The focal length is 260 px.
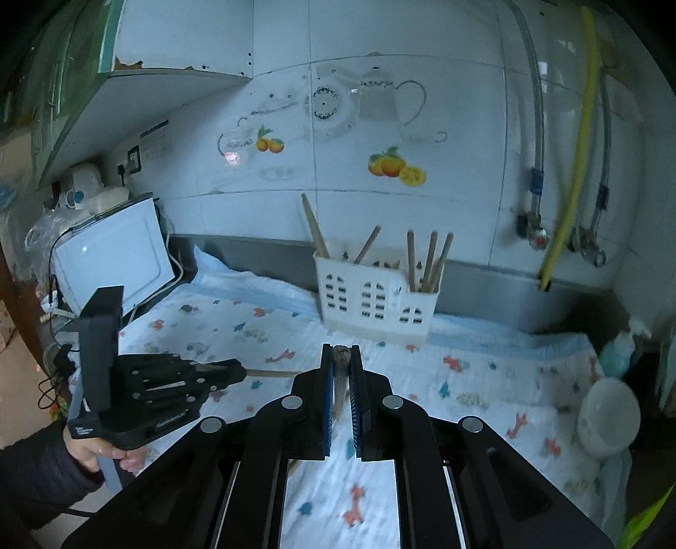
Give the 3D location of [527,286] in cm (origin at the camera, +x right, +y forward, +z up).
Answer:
(34.3, 37.7, 0.2)

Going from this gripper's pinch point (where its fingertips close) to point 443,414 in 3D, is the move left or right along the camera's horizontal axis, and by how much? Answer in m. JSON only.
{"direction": "right", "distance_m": 0.142}

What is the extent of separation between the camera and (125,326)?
1.542 ft

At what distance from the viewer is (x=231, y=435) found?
0.066 metres

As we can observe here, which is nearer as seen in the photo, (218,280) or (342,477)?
(342,477)

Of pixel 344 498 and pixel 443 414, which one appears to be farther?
pixel 443 414

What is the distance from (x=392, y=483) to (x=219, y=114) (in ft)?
2.289

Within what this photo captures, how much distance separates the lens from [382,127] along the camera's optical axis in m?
0.361

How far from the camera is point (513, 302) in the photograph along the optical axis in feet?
1.320

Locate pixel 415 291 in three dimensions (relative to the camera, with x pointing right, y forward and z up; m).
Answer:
(0.113, 0.364, -0.006)

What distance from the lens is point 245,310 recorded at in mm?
516

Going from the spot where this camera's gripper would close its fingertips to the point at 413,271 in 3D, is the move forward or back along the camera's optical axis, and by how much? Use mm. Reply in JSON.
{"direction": "forward", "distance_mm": 210}

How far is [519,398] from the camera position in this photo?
11.57 inches

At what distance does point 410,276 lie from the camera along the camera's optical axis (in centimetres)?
34.5

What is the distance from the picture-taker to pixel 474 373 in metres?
0.351

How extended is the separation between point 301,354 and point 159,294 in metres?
0.472

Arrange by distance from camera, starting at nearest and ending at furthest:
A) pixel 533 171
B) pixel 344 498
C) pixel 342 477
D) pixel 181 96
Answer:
pixel 344 498
pixel 342 477
pixel 533 171
pixel 181 96

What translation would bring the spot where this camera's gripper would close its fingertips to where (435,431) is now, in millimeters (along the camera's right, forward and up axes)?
(29, -62, -8)

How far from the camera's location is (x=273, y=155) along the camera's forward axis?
1.461ft

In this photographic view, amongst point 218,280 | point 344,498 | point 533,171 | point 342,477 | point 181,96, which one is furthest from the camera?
point 218,280

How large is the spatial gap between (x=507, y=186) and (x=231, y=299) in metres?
0.588

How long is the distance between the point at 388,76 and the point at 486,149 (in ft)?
0.644

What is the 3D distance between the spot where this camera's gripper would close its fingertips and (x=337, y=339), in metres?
0.313

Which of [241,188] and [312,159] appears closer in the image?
[312,159]

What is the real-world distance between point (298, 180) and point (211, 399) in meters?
0.408

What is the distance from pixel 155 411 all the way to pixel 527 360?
0.515 metres

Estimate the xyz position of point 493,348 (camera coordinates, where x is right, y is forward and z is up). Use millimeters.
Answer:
(277, 392, -108)
